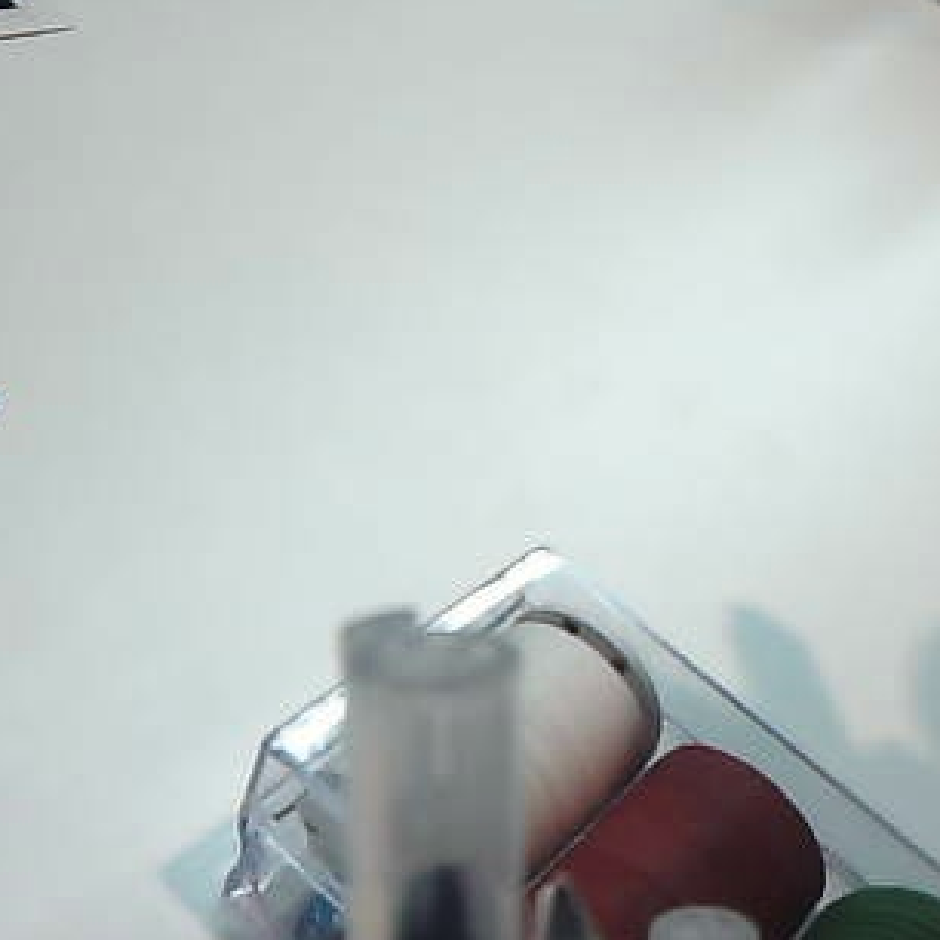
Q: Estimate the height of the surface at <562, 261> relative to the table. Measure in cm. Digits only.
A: 0.0
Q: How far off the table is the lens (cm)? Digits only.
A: 22.9
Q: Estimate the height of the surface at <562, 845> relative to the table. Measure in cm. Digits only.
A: 3.1
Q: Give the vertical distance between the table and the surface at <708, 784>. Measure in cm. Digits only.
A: 3.9
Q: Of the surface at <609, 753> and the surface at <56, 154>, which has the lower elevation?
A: surface at <56, 154>
